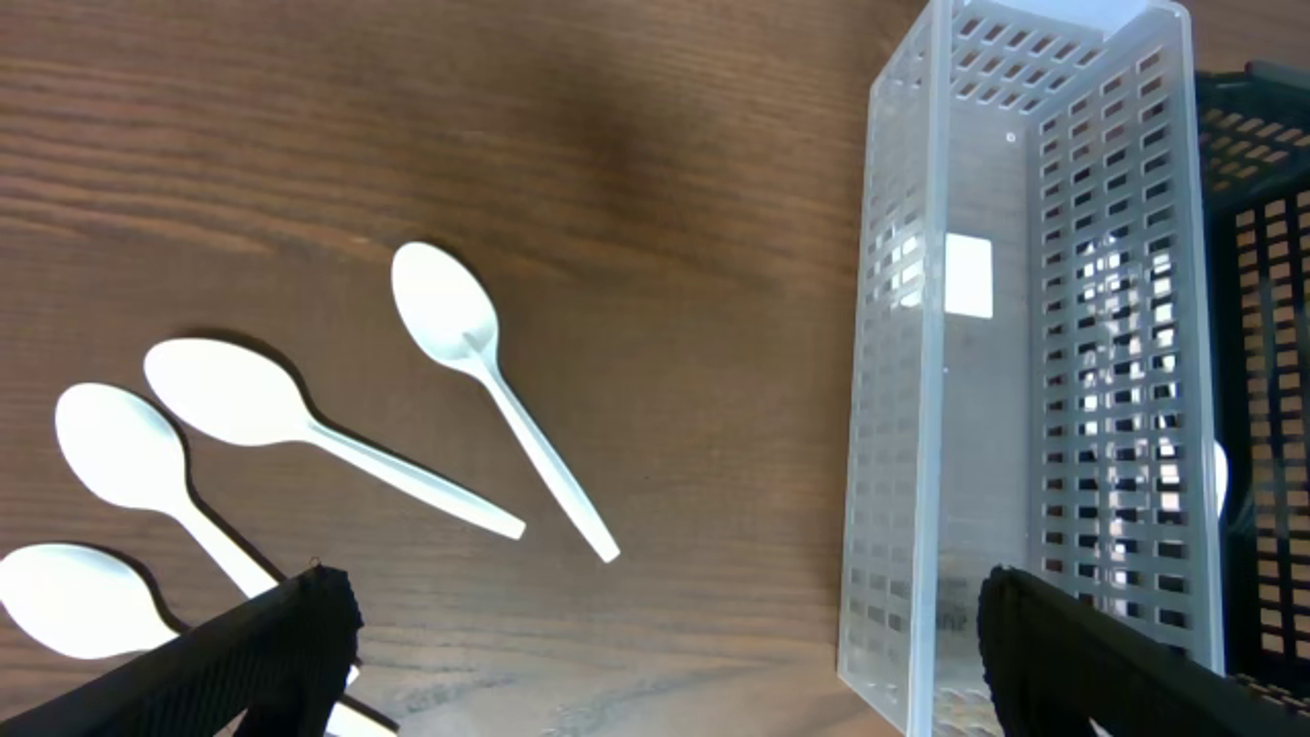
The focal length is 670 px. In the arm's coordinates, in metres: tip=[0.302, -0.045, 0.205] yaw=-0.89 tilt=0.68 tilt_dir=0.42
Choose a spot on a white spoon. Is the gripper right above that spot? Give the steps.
White spoon: pixel (443, 304)
Spot straight below the gripper: (559, 533)
Error right in the image ≈ -0.057 m
Error up in the image ≈ 0.103 m
Image right, in the arm's axes = (cos(yaw), sin(yaw)) = (cos(-0.89), sin(-0.89)) = (0.629, -0.777)
Image up, in the arm's axes = (-sin(yaw), cos(yaw)) = (0.777, 0.629)
Move = error right * image right + error up * image up = -0.057 * (0.629, -0.777) + 0.103 * (0.777, 0.629) = (0.044, 0.109) m
Goal = tip + move = (0.302, -0.045) + (0.044, 0.109) = (0.346, 0.064) m
Distance to move = sqrt(0.044^2 + 0.109^2) = 0.118 m
Lined up (within 0.02 m)? 0.118 >= 0.02, so no
